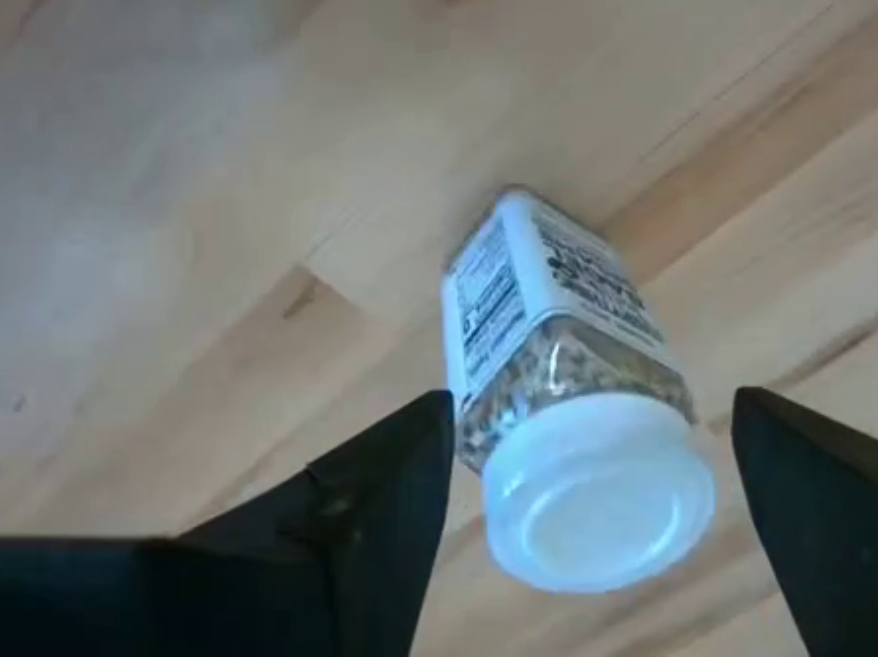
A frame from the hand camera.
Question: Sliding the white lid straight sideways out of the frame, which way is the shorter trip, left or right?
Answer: right

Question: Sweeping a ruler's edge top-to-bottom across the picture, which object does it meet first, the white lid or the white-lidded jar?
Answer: the white-lidded jar

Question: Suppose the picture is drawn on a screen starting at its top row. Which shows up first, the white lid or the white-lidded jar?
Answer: the white-lidded jar

